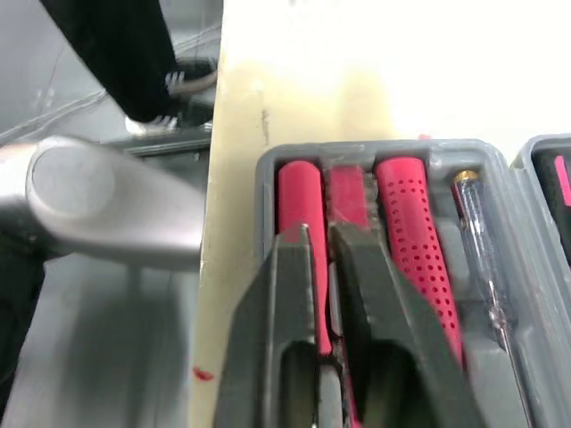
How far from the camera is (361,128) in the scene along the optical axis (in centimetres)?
19.1

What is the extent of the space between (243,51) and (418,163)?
0.134 m

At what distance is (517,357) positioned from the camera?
131mm

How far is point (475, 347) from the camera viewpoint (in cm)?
13.5

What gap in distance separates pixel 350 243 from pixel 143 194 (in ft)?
0.872

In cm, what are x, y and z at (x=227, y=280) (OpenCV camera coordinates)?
(-2.7, 3.1, 16.1)

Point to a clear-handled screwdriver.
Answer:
[478,242]

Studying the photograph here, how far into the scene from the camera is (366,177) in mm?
165

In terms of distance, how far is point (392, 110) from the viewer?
0.194 metres

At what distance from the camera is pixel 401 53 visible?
21.1 cm

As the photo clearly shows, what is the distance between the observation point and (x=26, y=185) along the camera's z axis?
0.243m

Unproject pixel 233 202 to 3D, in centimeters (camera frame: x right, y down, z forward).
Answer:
(-2.7, -0.5, 17.7)

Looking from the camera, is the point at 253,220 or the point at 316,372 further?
the point at 253,220

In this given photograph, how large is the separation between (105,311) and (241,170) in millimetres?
853

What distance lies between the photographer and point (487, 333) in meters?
0.136

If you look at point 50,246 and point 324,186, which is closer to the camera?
point 324,186

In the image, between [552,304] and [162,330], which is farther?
[162,330]
